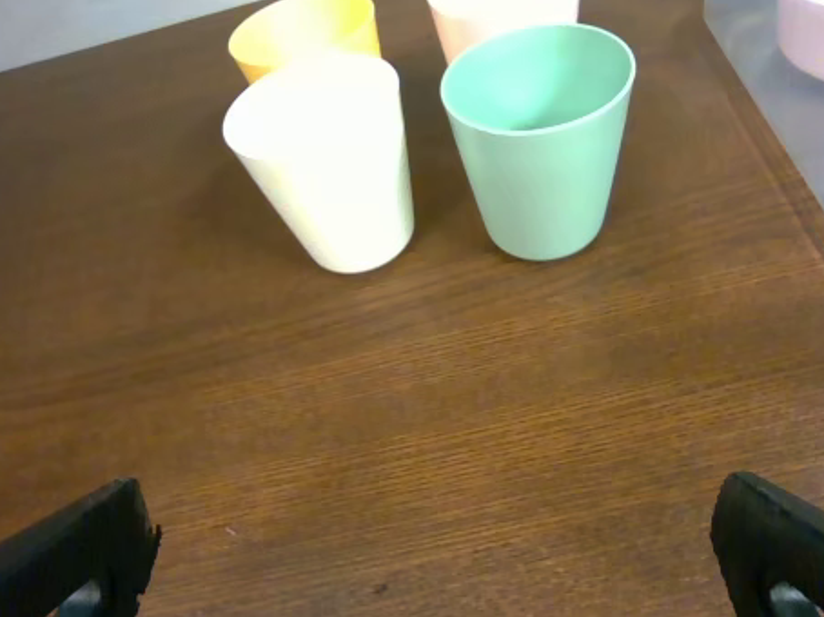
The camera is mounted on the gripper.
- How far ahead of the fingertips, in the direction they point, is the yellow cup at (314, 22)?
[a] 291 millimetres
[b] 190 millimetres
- [a]
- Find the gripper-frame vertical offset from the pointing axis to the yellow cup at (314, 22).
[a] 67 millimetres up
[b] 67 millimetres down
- [a]
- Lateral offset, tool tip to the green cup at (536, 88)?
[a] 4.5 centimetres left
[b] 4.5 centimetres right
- [b]
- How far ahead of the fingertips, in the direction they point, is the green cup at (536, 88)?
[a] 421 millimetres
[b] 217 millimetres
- [b]
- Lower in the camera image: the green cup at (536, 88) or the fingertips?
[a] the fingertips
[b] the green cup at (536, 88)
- [a]
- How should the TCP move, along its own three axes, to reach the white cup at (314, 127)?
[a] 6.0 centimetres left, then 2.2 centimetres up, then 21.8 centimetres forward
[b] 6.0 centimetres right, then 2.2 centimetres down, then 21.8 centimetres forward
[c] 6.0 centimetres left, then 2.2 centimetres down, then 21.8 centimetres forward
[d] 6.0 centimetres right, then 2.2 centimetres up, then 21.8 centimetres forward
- [a]
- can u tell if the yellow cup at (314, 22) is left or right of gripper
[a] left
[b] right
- [a]
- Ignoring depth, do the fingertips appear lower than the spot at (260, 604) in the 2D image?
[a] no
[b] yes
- [a]
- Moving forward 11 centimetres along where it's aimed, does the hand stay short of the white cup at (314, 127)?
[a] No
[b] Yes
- [b]
